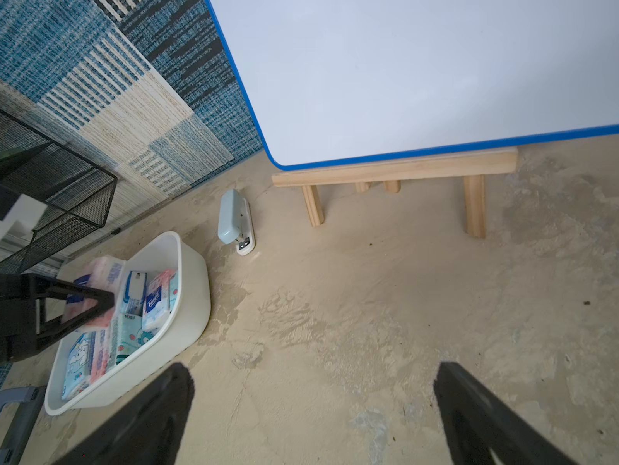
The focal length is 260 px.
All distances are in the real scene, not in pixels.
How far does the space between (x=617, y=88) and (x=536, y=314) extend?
14.7 cm

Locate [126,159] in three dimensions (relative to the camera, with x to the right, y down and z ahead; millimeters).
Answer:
(-382, -142, 547)

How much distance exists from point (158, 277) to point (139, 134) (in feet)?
0.900

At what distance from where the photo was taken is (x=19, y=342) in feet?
0.750

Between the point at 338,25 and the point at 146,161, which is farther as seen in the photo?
the point at 146,161

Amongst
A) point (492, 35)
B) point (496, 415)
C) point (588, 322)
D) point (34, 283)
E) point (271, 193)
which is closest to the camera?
point (496, 415)

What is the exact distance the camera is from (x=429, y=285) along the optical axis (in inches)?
9.80

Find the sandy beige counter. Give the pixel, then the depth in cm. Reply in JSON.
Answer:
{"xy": [389, 302], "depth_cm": 26.0}

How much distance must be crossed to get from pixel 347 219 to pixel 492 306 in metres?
0.171

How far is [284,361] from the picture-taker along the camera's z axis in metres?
0.285

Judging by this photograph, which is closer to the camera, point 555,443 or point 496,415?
point 496,415

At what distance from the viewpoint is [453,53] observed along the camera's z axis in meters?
0.170

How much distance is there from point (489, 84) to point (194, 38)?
1.381 feet

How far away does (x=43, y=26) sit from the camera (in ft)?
1.233

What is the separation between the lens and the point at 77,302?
0.976 feet

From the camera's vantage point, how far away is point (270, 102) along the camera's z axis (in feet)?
0.847

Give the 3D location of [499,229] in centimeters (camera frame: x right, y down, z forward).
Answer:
(17.8, -0.3, 24.1)

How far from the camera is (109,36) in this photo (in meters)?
0.392
